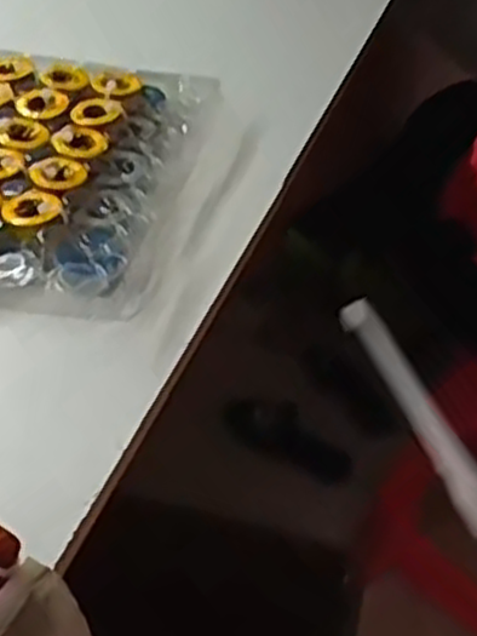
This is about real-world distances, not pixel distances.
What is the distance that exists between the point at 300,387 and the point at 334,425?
8.2 centimetres

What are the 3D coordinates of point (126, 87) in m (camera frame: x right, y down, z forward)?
(-0.089, -0.181, 0.729)

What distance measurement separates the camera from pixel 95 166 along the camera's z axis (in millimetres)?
665

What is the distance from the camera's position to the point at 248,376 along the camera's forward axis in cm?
142.9

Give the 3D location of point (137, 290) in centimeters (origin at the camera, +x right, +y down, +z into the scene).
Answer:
(-6.6, -1.8, 59.4)

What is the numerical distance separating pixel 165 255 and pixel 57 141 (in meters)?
0.125

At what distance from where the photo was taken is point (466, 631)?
1.262 m

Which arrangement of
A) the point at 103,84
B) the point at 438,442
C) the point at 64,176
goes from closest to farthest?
the point at 438,442, the point at 64,176, the point at 103,84

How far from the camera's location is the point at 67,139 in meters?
0.670

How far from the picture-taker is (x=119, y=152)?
26.90 inches

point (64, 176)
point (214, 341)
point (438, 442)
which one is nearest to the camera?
point (438, 442)

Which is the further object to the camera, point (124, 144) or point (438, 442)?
point (124, 144)

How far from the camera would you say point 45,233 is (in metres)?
0.585

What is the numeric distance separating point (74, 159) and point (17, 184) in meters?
0.051

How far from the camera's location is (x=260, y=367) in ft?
4.750

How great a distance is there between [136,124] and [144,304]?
179mm

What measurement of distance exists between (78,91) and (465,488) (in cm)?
56.0

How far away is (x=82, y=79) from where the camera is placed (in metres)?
0.737

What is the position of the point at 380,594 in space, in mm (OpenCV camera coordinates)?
(202, 393, 1290)

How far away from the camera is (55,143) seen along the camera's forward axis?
0.666 m

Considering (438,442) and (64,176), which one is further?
(64,176)

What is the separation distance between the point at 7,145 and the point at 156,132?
11.6 centimetres
